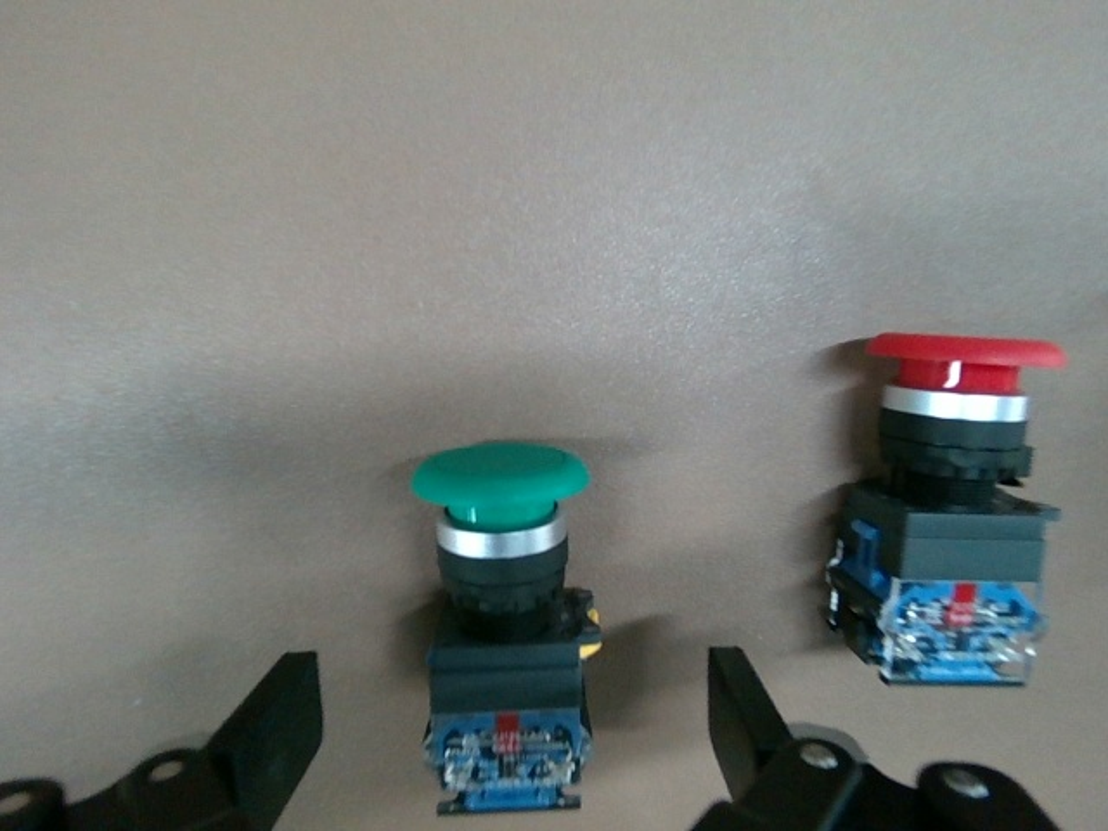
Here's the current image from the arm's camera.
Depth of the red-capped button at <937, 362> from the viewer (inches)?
That's 5.7 inches.
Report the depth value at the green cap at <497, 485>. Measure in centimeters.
The green cap at <497, 485> sits about 13.8 centimeters away.
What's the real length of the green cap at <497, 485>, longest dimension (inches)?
Somewhere around 1.5 inches.
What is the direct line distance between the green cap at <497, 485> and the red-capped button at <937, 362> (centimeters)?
Estimated: 9.8 centimeters.
